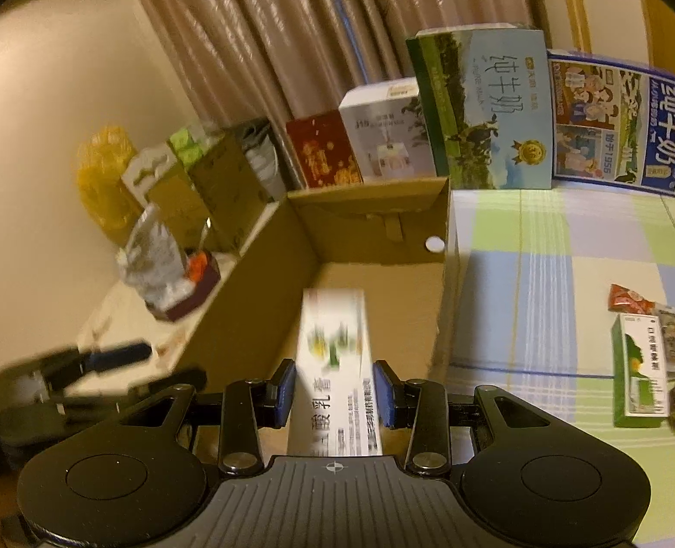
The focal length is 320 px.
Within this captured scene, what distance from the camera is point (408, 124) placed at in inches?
18.22

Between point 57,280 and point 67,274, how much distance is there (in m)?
0.06

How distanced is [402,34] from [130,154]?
129.0cm

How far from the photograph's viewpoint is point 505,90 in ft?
1.19

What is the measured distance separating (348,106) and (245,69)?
3.975 feet

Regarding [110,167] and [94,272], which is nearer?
[110,167]

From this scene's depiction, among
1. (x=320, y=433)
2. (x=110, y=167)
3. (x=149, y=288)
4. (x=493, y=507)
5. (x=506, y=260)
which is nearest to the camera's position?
(x=493, y=507)

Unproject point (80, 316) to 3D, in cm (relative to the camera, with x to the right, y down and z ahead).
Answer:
(-126.9, 19.0, 121.4)

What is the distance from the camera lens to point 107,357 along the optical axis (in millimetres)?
188

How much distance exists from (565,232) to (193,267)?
1.08 m

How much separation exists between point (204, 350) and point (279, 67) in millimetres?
1453

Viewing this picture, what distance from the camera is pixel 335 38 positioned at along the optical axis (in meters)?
1.15

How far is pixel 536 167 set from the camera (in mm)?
432

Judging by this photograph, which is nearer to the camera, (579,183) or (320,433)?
(320,433)

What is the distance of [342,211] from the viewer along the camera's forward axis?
0.40 m

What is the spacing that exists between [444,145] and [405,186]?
19.0 centimetres

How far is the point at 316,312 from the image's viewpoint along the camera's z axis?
14.8 centimetres

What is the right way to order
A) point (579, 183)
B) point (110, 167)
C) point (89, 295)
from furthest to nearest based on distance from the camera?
point (89, 295), point (110, 167), point (579, 183)

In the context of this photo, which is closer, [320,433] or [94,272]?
[320,433]

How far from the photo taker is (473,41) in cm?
32.5

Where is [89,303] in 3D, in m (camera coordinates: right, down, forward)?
(-1.241, 0.131, 1.258)

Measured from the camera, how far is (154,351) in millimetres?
916

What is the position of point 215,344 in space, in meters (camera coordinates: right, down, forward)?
(-0.121, 0.069, 0.300)
